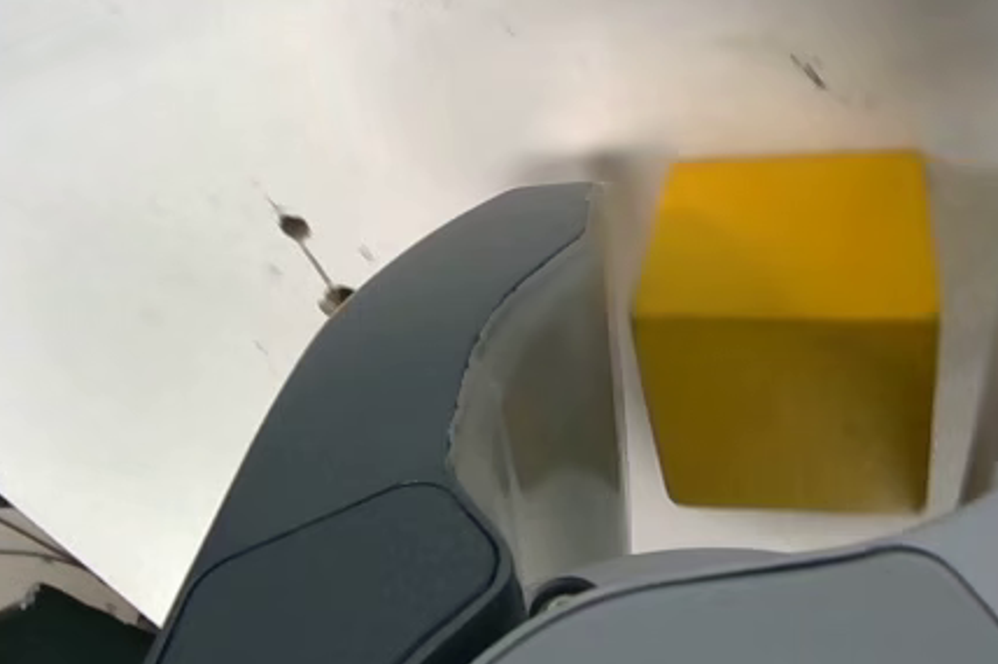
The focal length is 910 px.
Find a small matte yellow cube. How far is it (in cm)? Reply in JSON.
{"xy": [786, 297], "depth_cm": 11.4}
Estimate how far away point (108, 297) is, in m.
0.20
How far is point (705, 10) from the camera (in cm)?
13.4
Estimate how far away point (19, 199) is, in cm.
18.7
